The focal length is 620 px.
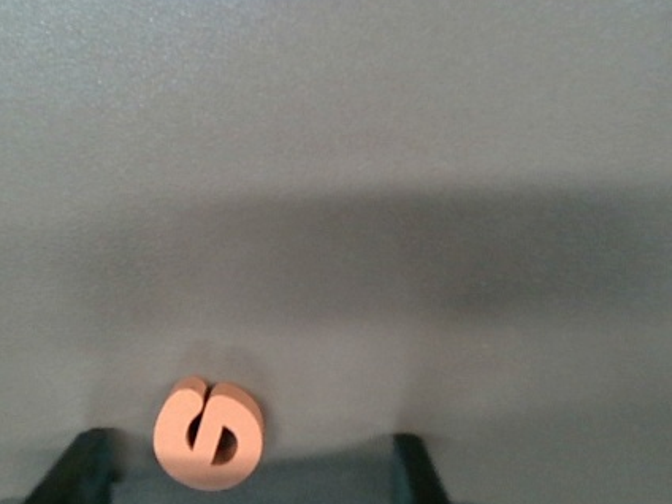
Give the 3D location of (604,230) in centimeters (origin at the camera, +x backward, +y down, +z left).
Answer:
(-14.2, -0.5, -6.0)

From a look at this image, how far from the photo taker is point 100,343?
14.3 cm

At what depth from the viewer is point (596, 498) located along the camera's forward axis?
15.7 cm

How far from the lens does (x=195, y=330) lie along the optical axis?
0.143 metres

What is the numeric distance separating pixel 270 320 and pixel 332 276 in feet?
0.059

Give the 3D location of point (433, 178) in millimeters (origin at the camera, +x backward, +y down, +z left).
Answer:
(-138, -16, -21)

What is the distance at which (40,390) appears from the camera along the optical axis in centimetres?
14.5

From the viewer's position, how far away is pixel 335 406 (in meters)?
0.149

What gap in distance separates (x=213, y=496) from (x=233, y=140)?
89 mm

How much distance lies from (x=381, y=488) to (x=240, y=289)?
61mm

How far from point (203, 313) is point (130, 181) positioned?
0.113ft

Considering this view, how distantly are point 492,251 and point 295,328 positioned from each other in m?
0.048

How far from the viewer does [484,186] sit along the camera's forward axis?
5.46 inches

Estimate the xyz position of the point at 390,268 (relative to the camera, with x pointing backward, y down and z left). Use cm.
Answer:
(-14.2, 0.4, -1.2)

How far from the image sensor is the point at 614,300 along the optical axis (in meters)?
0.146

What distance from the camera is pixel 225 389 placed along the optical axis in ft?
0.473

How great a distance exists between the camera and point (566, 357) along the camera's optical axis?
148mm
